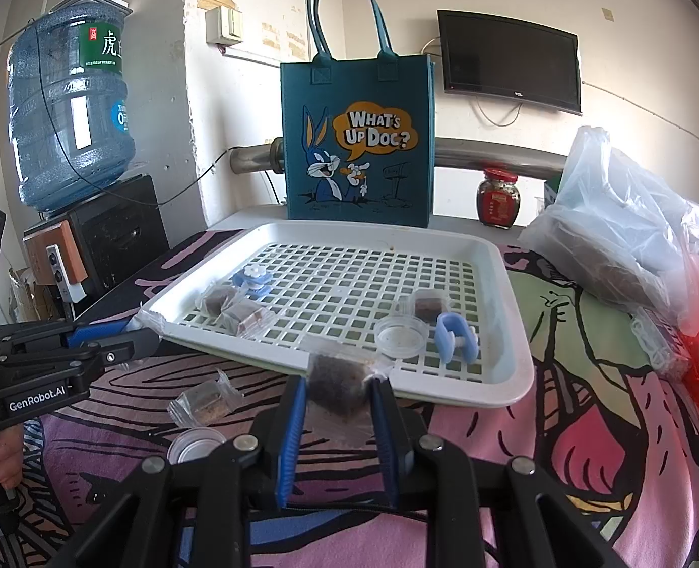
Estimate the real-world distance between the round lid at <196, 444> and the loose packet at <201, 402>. 2.8 centimetres.
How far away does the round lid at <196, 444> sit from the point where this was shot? 15.5 centimetres.
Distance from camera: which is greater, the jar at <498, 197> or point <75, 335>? The jar at <498, 197>.
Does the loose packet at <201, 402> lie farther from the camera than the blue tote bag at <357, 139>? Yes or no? No.
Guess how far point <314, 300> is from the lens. 28.5 centimetres.
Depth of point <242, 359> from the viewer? 18.8 centimetres.
